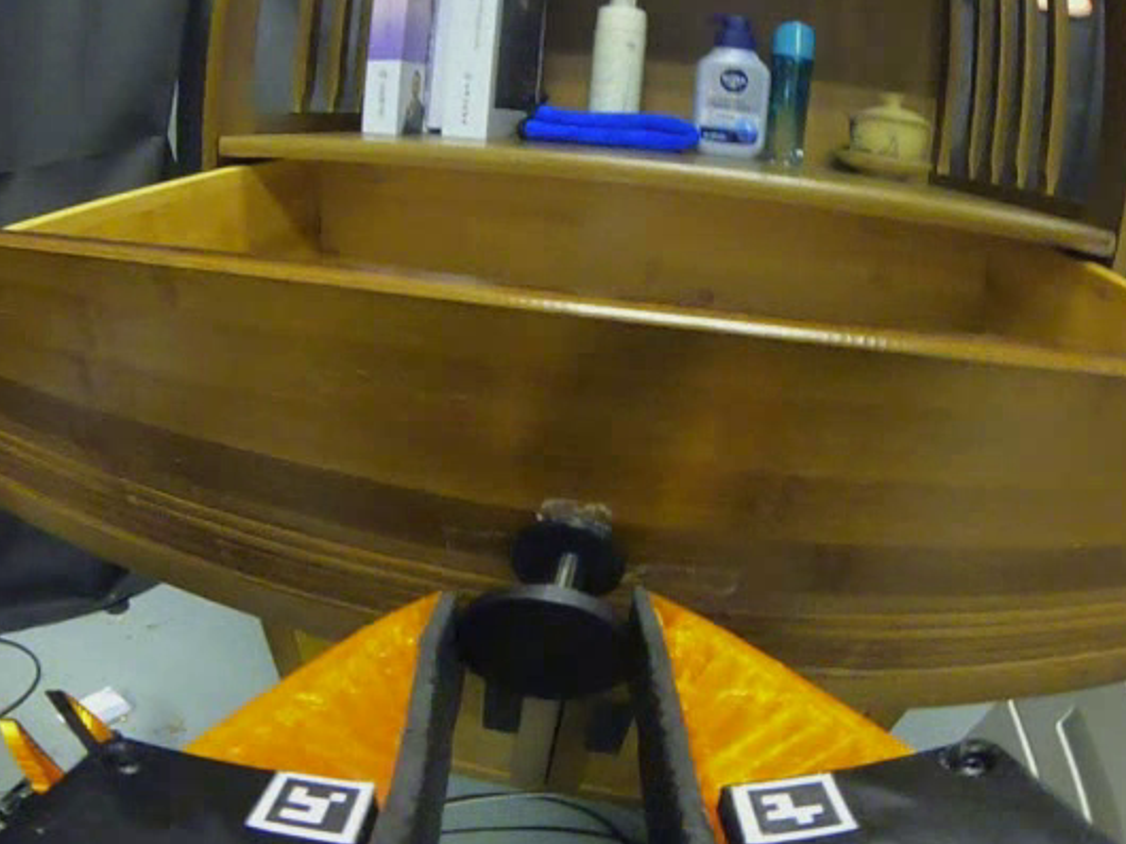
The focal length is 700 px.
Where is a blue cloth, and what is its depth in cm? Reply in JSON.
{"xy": [615, 128], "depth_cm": 51.4}
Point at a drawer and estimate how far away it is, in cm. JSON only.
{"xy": [935, 458], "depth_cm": 14.0}
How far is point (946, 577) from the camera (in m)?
0.153
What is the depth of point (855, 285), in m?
0.420
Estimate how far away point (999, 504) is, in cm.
14.3
